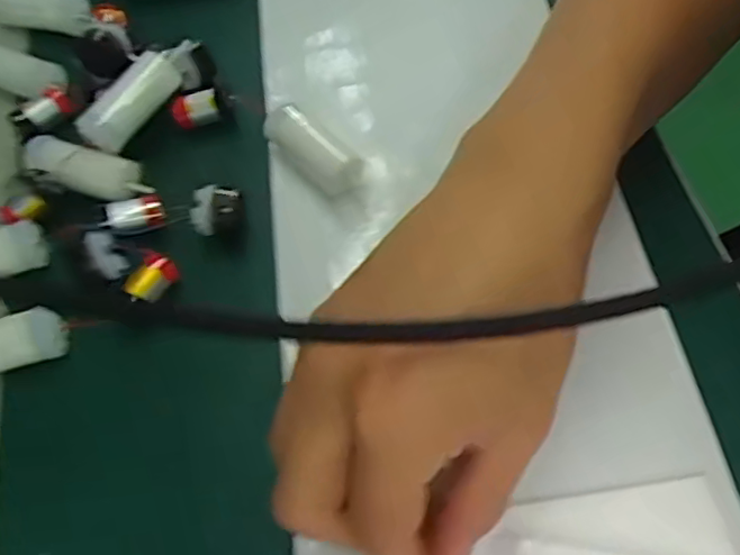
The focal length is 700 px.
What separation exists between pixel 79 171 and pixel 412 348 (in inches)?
8.28

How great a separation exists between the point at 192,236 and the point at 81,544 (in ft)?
0.415

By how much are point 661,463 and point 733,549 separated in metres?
0.033

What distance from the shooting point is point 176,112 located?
33.2 cm

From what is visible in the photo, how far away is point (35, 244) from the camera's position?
0.297m

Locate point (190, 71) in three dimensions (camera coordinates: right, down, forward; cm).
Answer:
(-8.9, -10.2, 34.4)

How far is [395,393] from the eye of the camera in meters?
0.171

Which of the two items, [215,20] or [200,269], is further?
[215,20]

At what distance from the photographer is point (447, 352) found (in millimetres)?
171

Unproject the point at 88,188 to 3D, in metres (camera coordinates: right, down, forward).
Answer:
(-0.127, -0.040, 0.313)

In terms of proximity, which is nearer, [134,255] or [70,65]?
[134,255]

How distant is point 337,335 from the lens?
0.169 metres

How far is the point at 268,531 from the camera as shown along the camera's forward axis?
227mm

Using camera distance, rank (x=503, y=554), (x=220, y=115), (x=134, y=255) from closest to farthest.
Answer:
(x=503, y=554) < (x=134, y=255) < (x=220, y=115)

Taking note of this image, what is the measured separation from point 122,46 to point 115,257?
4.54 inches

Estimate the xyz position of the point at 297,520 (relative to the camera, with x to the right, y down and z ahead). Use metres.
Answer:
(-0.021, 0.071, 0.202)

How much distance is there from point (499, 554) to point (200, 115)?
234 millimetres

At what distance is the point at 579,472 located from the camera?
9.53 inches

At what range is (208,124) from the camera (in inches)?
13.26

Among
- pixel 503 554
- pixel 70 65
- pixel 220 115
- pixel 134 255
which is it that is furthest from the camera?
pixel 70 65

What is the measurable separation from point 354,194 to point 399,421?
0.156m

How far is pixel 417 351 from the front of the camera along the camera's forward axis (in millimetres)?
171

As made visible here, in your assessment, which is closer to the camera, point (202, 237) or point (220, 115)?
point (202, 237)
